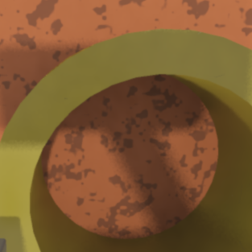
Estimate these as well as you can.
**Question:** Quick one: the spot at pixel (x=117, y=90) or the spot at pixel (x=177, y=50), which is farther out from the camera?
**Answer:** spot at pixel (x=117, y=90)

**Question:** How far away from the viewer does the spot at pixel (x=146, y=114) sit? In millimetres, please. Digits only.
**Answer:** 148

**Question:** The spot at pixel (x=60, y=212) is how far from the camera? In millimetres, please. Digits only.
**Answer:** 146

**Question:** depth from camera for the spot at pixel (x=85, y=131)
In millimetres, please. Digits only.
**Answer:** 145

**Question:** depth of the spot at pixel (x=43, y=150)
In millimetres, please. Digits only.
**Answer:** 143

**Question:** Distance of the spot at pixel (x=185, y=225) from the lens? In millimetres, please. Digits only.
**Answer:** 155

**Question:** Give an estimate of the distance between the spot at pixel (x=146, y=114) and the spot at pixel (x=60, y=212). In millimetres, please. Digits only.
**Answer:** 55

